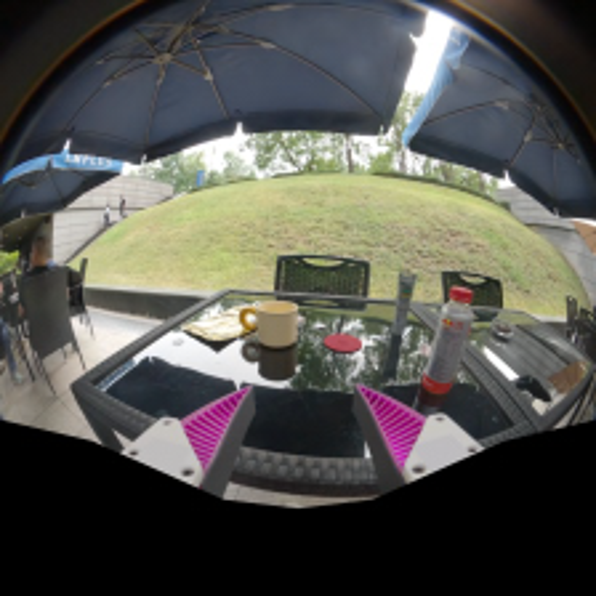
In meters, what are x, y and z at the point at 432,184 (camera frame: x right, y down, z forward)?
(2.976, -2.503, 4.087)

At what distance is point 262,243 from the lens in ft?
12.13

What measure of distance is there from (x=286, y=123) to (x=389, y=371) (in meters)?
1.99

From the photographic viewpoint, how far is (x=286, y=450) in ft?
0.76

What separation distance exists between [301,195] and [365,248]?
180.0cm

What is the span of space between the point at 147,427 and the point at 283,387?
0.751ft

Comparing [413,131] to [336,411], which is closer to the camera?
[336,411]

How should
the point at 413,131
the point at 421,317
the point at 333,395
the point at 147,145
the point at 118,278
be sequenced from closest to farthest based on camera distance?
the point at 333,395 → the point at 421,317 → the point at 413,131 → the point at 147,145 → the point at 118,278

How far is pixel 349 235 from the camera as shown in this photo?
361.0cm

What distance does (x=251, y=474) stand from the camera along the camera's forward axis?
0.618 feet

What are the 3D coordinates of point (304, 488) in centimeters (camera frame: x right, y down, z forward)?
(0.6, 19.7, 17.8)

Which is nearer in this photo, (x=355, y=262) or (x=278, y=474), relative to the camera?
(x=278, y=474)

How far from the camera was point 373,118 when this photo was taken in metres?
1.42

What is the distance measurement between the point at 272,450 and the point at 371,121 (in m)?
2.13

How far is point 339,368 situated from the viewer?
1.410 feet

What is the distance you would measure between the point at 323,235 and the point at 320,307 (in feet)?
9.95

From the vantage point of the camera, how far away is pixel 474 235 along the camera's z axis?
11.146ft

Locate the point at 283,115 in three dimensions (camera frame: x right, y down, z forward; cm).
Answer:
(-13.0, -155.5, 153.2)

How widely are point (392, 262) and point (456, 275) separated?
7.595 feet

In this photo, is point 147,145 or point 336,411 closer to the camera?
point 336,411

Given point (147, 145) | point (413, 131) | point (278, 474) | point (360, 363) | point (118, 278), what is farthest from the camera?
point (118, 278)

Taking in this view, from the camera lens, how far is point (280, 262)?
1230 mm

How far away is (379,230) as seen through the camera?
142.58 inches
